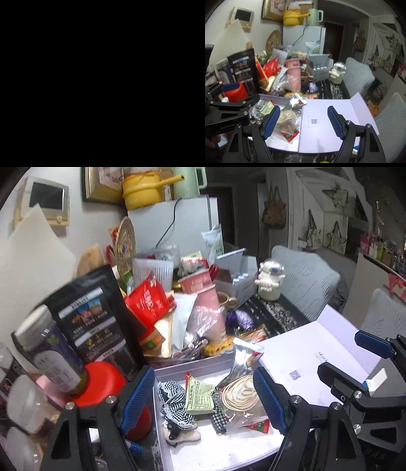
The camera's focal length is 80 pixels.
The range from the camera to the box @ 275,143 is 211 mm.
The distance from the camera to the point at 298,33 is 751 mm.
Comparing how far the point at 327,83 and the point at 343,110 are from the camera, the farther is the point at 327,83.
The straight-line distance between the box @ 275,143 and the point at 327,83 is 499 mm.
